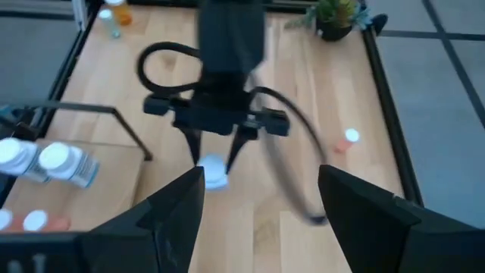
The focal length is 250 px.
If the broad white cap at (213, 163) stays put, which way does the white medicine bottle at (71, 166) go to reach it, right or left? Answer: right
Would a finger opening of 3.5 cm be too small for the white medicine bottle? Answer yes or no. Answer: yes
